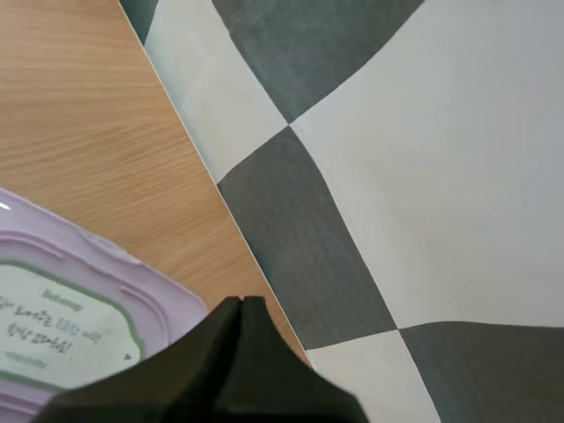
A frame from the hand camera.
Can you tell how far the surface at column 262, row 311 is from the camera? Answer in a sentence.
The distance between the lens and the surface at column 262, row 311 is 103 millimetres.
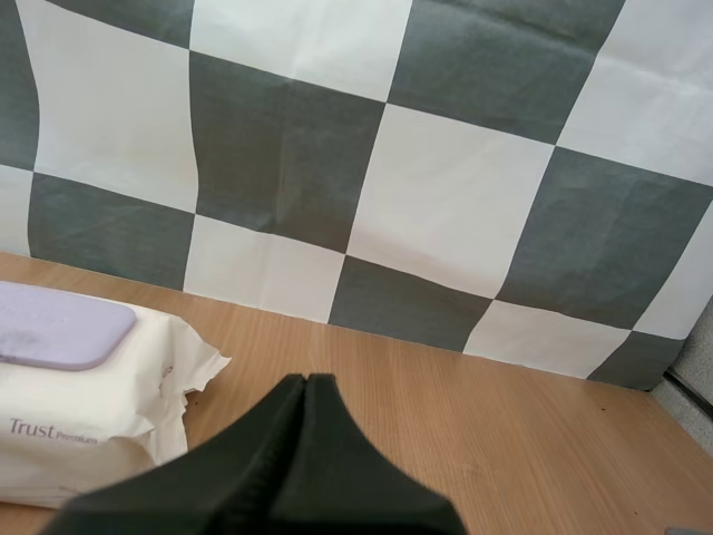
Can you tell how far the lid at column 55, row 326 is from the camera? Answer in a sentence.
The distance between the lens and the lid at column 55, row 326 is 238 millimetres.
